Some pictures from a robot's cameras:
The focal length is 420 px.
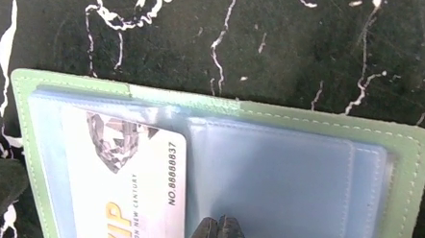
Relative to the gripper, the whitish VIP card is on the left.
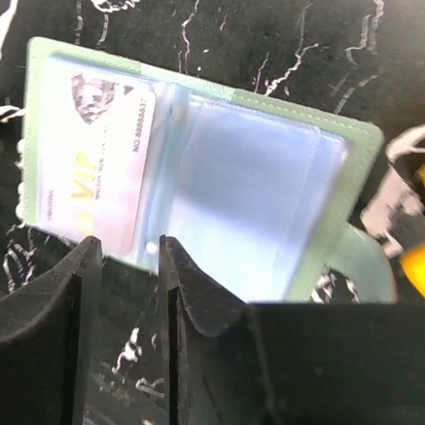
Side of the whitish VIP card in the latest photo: left.
